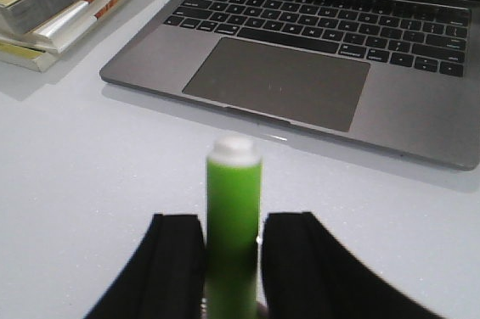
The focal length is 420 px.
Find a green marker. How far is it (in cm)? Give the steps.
Position in the image: (234, 163)
Endpoints: (207, 240), (256, 240)
Apparent span = 256 − 207 = 49 px
Real span ≈ 1.3 cm
Distance = focal length × real span ÷ apparent span = 420 × 1.3 ÷ 49 = 11.1 cm
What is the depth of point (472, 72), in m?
0.335
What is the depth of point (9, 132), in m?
0.341
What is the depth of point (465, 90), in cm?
32.2
